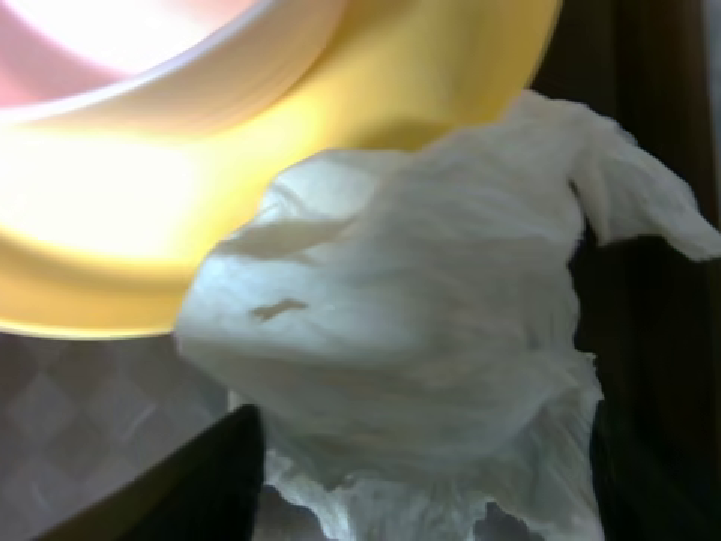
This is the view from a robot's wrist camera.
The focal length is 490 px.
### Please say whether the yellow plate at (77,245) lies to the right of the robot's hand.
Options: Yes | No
No

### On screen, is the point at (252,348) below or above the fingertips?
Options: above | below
above

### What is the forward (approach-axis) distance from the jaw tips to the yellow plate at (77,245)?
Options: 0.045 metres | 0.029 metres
0.029 metres

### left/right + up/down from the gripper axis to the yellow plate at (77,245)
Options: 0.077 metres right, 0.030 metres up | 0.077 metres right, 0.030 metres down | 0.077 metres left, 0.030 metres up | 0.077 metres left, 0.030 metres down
0.077 metres left, 0.030 metres up

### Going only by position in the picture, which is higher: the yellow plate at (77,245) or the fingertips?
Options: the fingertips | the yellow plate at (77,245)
the yellow plate at (77,245)

